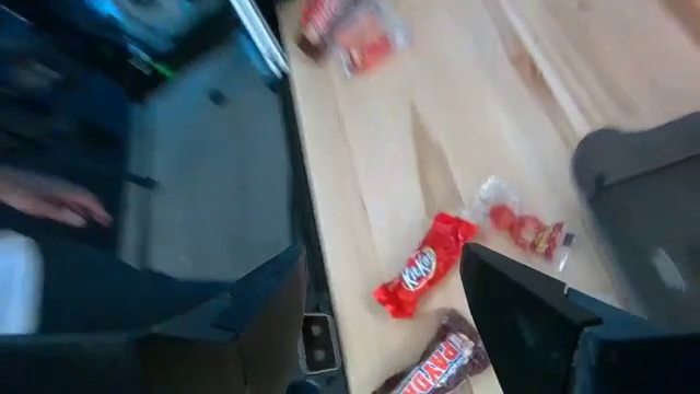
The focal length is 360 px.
From the fingertips, the distance to the brown bar at (434, 364) comes to 161 millimeters.
The red KitKat at (421, 269) is located 157 millimeters from the end effector's fingertips.
